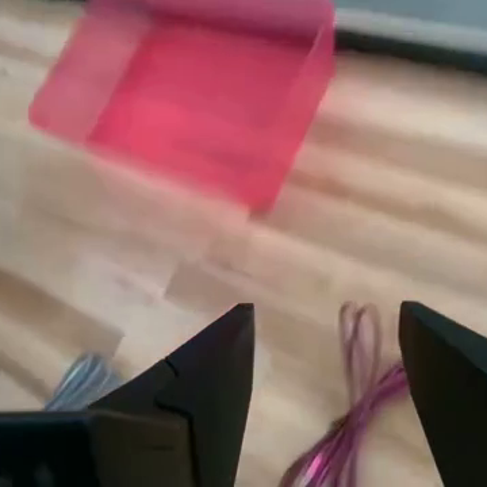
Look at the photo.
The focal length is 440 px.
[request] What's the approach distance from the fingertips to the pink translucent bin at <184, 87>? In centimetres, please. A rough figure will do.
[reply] The pink translucent bin at <184, 87>: 40 centimetres.
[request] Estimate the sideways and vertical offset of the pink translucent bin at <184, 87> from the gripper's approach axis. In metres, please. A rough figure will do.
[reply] Move 0.12 metres to the left and 0.05 metres up.
